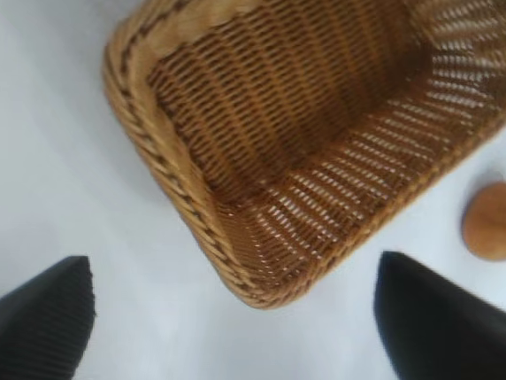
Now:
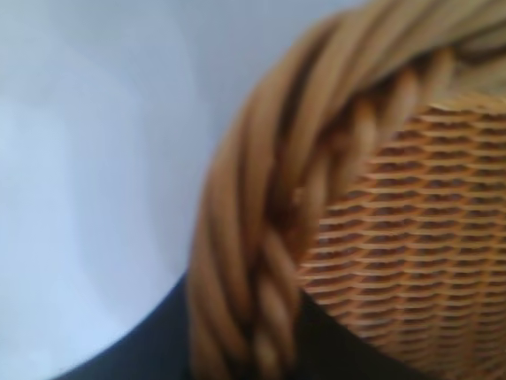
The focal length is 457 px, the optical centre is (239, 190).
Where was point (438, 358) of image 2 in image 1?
[317, 157]
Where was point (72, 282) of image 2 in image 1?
[110, 181]
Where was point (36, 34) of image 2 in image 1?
[48, 54]
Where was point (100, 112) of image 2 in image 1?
[92, 84]
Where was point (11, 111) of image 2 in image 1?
[48, 98]
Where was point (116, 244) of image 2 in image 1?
[125, 154]
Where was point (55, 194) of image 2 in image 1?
[85, 135]
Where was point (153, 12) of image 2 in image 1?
[101, 22]
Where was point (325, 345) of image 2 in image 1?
on the gripper
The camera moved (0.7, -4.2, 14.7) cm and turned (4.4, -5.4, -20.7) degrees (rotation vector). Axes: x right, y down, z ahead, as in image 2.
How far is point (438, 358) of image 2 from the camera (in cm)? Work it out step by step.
Match in image 1: (317, 157)
Lens distortion: small
Corrected for the turn = (317, 157) rotated by (-4.4, 5.4, 20.7) degrees = (362, 229)
Shift in y = 229 - 358 = -129 px
Pixels from centre = 229 - 190 = 39 px
Depth = (focal length · move down - pixels from centre · move ahead) / shift = (457 · (-4.2) - 39 · 14.7) / (-129) = (-1919.4 - 573.3) / (-129) = -2492.7 / (-129) = 19.3 cm
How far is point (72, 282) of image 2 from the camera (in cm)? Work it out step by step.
Match in image 1: (110, 181)
Lens distortion: small
Corrected for the turn = (110, 181) rotated by (-4.4, 5.4, 20.7) degrees = (160, 179)
Shift in y = 179 - 282 = -103 px
Pixels from centre = 179 - 190 = -11 px
Depth = (focal length · move down - pixels from centre · move ahead) / shift = (457 · (-4.2) - (-11) · 14.7) / (-103) = (-1919.4 - (-161.7)) / (-103) = -1757.7 / (-103) = 17.1 cm
